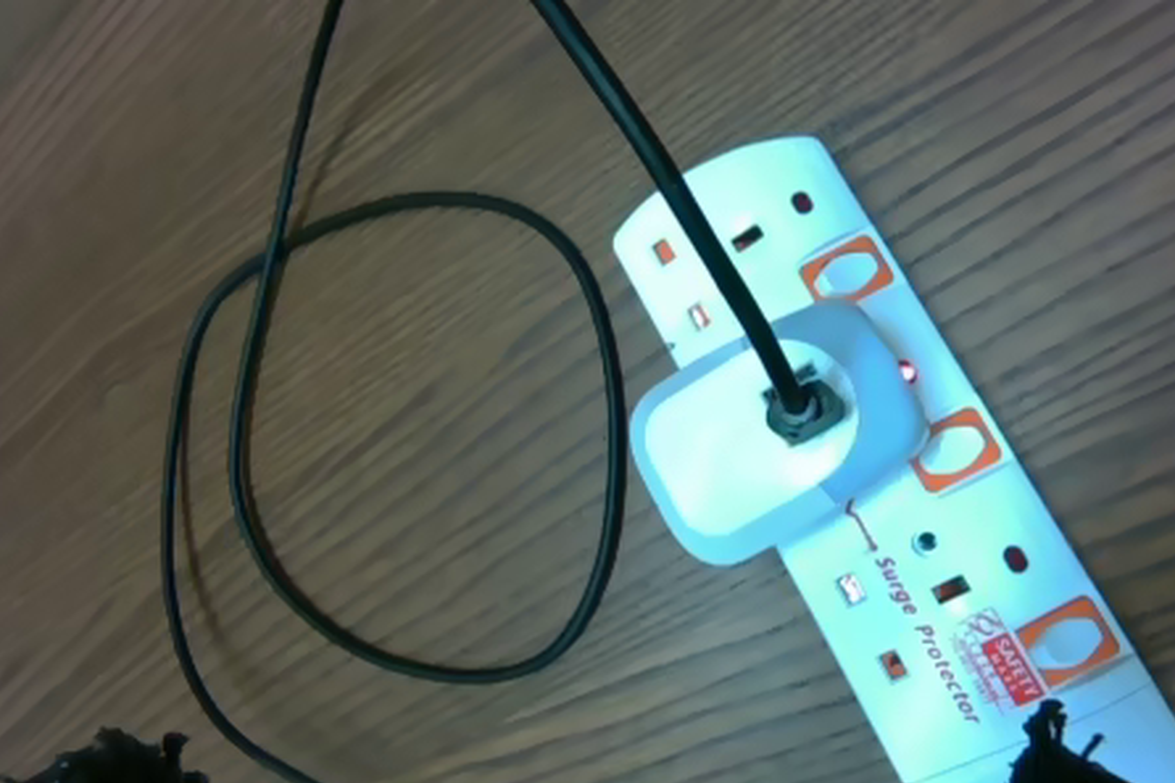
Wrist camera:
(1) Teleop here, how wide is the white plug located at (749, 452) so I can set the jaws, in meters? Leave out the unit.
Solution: 0.067
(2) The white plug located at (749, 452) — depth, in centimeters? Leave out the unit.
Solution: 20.5
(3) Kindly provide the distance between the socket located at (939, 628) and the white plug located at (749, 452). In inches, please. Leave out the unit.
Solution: 2.7
